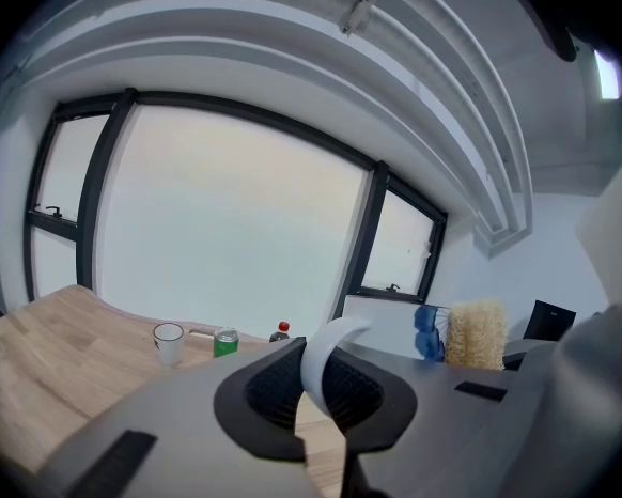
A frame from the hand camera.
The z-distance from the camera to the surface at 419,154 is 78.7 centimeters.
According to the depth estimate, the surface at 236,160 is 77.4 centimeters from the camera.
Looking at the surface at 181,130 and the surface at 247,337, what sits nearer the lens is the surface at 247,337.
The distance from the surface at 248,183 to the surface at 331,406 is 92.7 centimeters.
